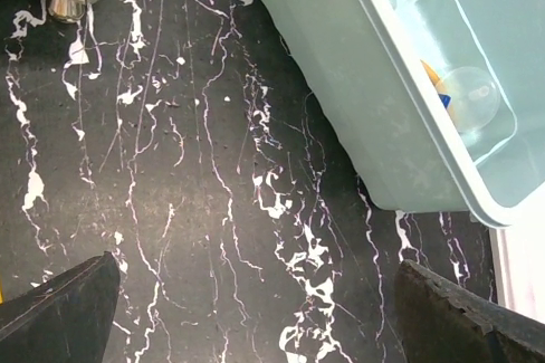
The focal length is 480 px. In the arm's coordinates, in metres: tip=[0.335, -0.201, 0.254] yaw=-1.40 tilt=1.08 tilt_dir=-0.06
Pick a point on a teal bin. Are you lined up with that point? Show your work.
Teal bin: pixel (503, 16)
Going straight down, the gripper lands at: (130, 276)
Offset right in the picture: about 0.311 m
Offset up in the picture: about 0.241 m
Picture right, in the arm's axes = (cos(yaw), sin(yaw)) = (cos(-1.40), sin(-1.40)) = (0.170, -0.985)
Picture up, in the arm's axes = (-sin(yaw), cos(yaw)) = (0.985, 0.170)
Move = offset right * picture right + offset up * picture up = 0.311 * (0.170, -0.985) + 0.241 * (0.985, 0.170) = (0.290, -0.265) m
Target = tip + move = (0.335, -0.201) + (0.290, -0.265) = (0.625, -0.466) m
Length of the move = sqrt(0.290^2 + (-0.265)^2) = 0.393 m
Lined up (within 0.02 m)? 0.393 >= 0.02, so no
